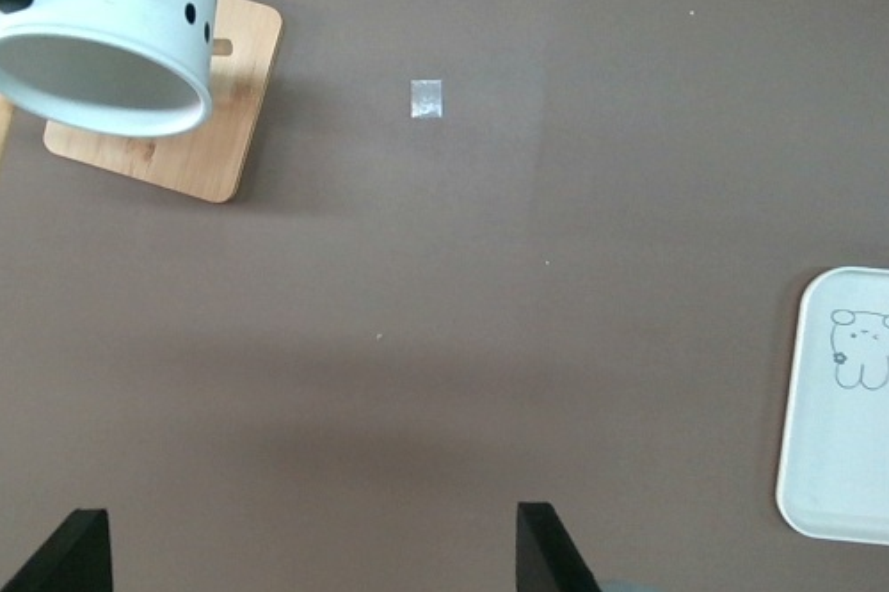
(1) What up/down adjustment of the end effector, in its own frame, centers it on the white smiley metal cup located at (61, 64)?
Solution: Up by 14.0 cm.
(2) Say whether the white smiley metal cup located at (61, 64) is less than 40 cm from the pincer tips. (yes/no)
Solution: Yes.
